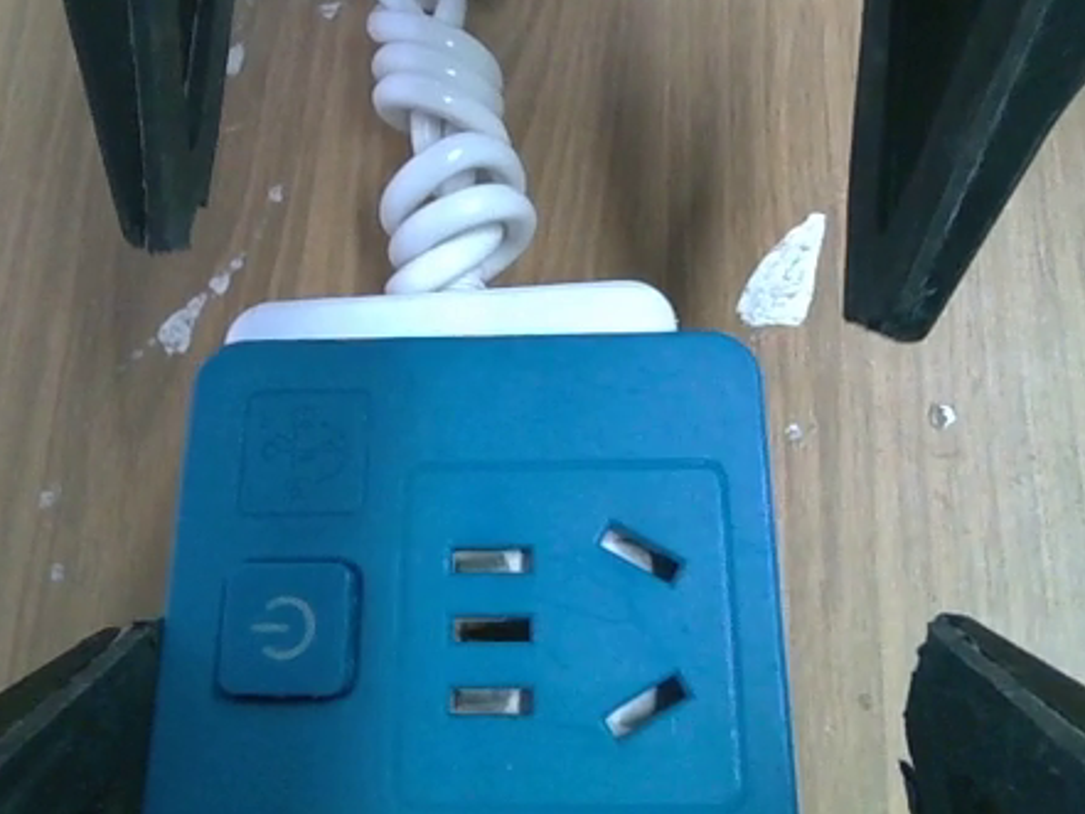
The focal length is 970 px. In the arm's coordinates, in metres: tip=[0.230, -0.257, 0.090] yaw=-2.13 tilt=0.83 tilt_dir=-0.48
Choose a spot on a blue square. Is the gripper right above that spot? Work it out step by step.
Blue square: at (291, 611)
Spot straight below the gripper: (537, 683)
Gap right in the picture ≈ -0.023 m
Gap up in the picture ≈ 0.006 m
Picture right, in the arm's axes = (cos(yaw), sin(yaw)) = (cos(-2.13), sin(-2.13)) = (-0.531, -0.848)
Picture up, in the arm's axes = (-sin(yaw), cos(yaw)) = (0.848, -0.531)
Move = gap right * picture right + gap up * picture up = -0.023 * (-0.531, -0.848) + 0.006 * (0.848, -0.531) = (0.017, 0.016) m
Goal = tip + move = (0.230, -0.257) + (0.017, 0.016) = (0.247, -0.241) m
Length of the move = sqrt(0.017^2 + 0.016^2) = 0.023 m
Lined up (within 0.02 m)? 0.023 >= 0.02, so no
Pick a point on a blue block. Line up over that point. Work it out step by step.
Blue block: at (476, 635)
Spot straight below the gripper: (537, 683)
Gap right in the picture ≈ -0.005 m
Gap up in the picture ≈ 0.004 m
Picture right, in the arm's axes = (cos(yaw), sin(yaw)) = (cos(-2.13), sin(-2.13)) = (-0.531, -0.848)
Picture up, in the arm's axes = (-sin(yaw), cos(yaw)) = (0.848, -0.531)
Move = gap right * picture right + gap up * picture up = -0.005 * (-0.531, -0.848) + 0.004 * (0.848, -0.531) = (0.006, 0.002) m
Goal = tip + move = (0.230, -0.257) + (0.006, 0.002) = (0.236, -0.255) m
Length of the move = sqrt(0.006^2 + 0.002^2) = 0.006 m
Lined up before the move (within 0.02 m)? 0.006 < 0.02, so yes
